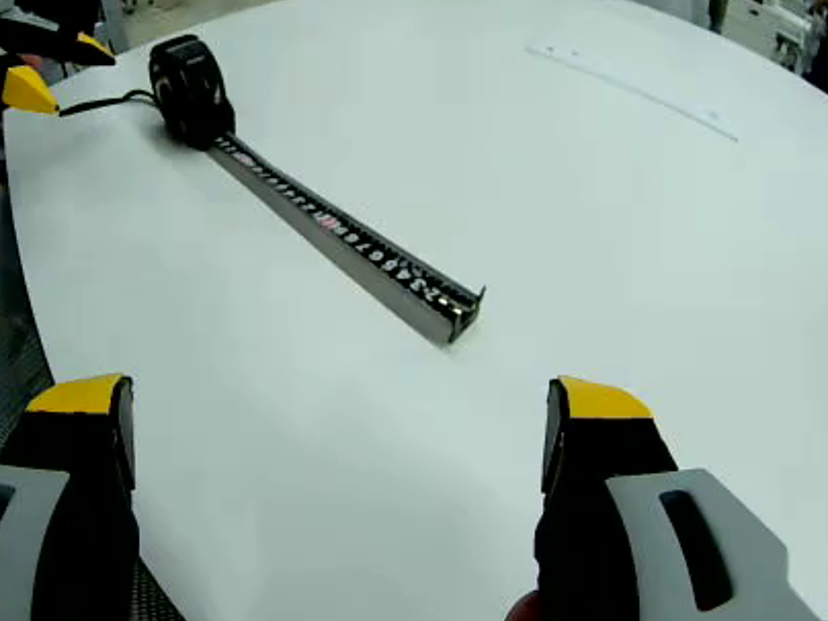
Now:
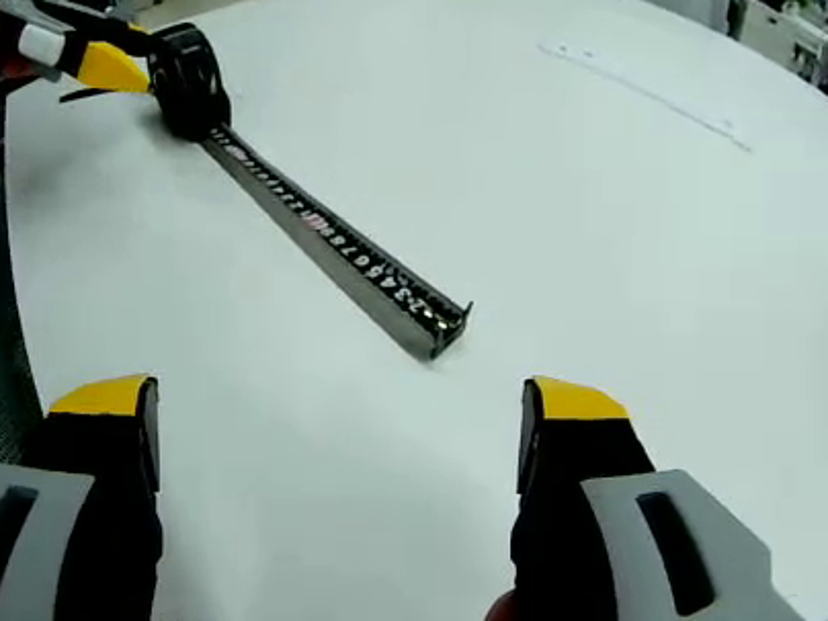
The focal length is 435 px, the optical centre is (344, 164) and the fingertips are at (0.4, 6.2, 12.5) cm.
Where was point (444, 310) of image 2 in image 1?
[458, 297]
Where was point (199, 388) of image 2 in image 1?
[198, 389]
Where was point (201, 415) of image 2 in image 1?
[199, 416]
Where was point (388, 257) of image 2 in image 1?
[401, 251]
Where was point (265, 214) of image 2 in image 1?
[277, 216]
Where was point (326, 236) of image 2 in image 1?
[340, 235]
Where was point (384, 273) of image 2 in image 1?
[398, 266]
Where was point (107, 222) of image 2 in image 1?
[116, 229]
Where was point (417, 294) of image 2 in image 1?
[431, 283]
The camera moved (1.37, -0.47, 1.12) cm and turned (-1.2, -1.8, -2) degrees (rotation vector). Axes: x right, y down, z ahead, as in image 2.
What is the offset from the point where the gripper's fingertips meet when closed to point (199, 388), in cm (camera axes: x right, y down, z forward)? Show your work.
In image 1: (198, 389)
Lens distortion: too large to triangulate
Depth by eye ~ 16.7 cm
Right of the camera ~ -6.4 cm
Down from the camera ~ 9.9 cm
From the fingertips = (right, down, depth) - fingertips = (-6.4, 9.9, 16.7) - (0.4, 6.2, 12.5) = (-6.8, 3.7, 4.2) cm
Would closing now pinch that exact spot? no
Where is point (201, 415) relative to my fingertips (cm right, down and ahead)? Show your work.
In image 1: (199, 416)
Lens distortion: too large to triangulate
Depth by eye ~ 15.5 cm
Right of the camera ~ -6.0 cm
Down from the camera ~ 10.6 cm
From the fingertips = (right, down, depth) - fingertips = (-6.0, 10.6, 15.5) - (0.4, 6.2, 12.5) = (-6.4, 4.4, 3.0) cm
Would closing now pinch that exact spot? no
